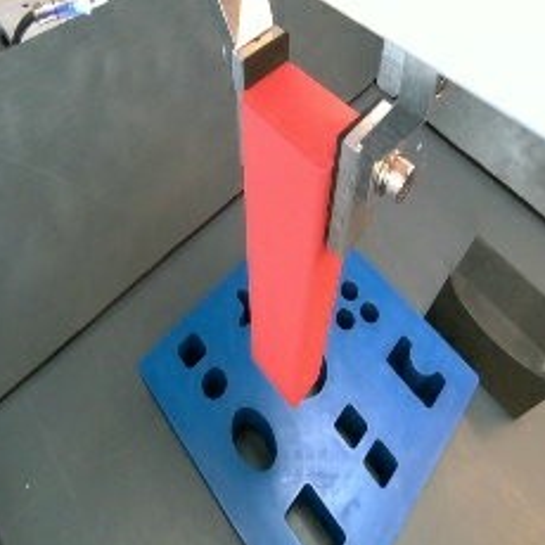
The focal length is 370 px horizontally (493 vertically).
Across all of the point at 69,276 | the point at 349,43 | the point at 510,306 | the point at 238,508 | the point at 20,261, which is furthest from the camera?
the point at 349,43

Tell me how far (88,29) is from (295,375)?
346 mm

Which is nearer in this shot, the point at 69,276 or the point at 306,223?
the point at 306,223

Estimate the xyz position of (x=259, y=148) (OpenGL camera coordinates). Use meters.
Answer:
(-0.005, 0.034, -0.135)

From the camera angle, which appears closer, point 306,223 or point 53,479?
point 306,223

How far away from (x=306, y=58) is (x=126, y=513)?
469 millimetres

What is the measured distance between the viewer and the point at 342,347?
0.35 metres

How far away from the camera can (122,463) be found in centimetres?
34.9

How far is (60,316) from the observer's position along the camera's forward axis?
0.39m

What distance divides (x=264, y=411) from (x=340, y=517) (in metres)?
0.09

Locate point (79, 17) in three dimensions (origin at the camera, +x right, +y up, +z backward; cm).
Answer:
(-19.4, 19.2, -36.9)

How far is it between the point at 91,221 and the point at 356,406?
0.997 ft

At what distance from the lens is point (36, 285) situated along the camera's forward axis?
0.37 m

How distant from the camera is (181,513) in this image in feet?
1.09

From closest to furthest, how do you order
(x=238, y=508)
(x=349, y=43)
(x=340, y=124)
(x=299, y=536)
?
1. (x=340, y=124)
2. (x=238, y=508)
3. (x=299, y=536)
4. (x=349, y=43)

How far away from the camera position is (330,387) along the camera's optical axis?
13.31 inches

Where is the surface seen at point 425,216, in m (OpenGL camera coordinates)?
(0.207, 0.057, -0.496)

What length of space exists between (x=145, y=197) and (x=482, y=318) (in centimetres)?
40.4

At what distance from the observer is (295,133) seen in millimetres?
123

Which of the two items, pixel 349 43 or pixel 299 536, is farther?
pixel 349 43

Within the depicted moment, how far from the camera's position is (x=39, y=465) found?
34.5 centimetres

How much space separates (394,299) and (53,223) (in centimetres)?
35.2

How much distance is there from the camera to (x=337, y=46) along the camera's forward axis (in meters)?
0.55
